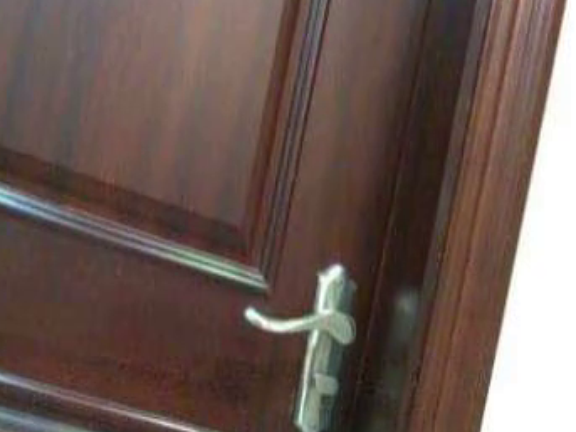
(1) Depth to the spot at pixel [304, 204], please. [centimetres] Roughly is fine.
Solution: Approximately 60 cm.
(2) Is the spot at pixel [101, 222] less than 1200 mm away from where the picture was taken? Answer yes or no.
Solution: yes
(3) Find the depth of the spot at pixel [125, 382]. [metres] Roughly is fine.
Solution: The camera is 0.54 m from the spot at pixel [125, 382].
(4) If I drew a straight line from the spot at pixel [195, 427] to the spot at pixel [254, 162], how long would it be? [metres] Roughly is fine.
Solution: Looks like 0.22 m.
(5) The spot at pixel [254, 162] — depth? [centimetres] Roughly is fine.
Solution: The spot at pixel [254, 162] sits about 59 cm away.
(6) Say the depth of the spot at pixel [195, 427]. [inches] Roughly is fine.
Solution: It's roughly 22 in from the lens.
